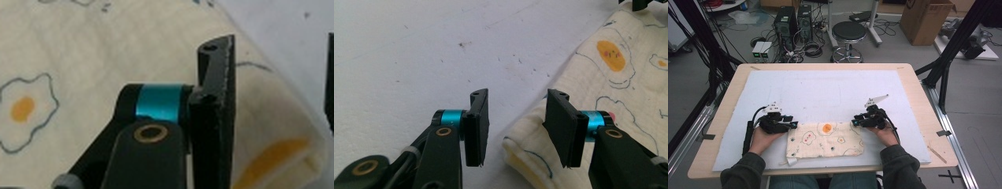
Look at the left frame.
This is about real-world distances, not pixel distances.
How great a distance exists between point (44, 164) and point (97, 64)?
3.9cm

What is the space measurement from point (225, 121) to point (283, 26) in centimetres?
7.1

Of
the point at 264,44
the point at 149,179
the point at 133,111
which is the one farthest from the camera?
the point at 264,44

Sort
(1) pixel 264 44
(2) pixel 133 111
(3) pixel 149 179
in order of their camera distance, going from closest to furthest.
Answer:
(3) pixel 149 179
(2) pixel 133 111
(1) pixel 264 44

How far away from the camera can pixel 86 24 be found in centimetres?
16.6

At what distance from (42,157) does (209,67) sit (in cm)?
8.9

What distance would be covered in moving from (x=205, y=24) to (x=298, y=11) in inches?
1.45

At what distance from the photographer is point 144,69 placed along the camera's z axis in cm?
12.6

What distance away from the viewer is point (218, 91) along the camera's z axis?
0.074 metres

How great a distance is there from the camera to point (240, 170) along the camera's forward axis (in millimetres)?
92

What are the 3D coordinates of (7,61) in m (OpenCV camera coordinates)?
(-0.065, -0.015, 0.178)

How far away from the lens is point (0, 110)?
168 mm

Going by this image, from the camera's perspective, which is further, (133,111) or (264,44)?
(264,44)

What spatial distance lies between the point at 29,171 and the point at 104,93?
3.6 centimetres

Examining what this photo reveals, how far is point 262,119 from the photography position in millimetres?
93

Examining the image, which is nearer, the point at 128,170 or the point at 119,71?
the point at 128,170

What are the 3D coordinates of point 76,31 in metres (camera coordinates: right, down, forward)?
(-0.036, -0.026, 0.169)

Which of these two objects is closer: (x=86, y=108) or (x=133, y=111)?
(x=133, y=111)

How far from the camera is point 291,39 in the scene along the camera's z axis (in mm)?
131

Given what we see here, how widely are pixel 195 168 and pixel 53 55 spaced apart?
111mm

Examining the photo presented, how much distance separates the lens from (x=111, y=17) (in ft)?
0.514

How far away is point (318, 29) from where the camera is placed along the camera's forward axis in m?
0.128

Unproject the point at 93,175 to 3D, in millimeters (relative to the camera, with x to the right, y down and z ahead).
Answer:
(-12, 14, 74)
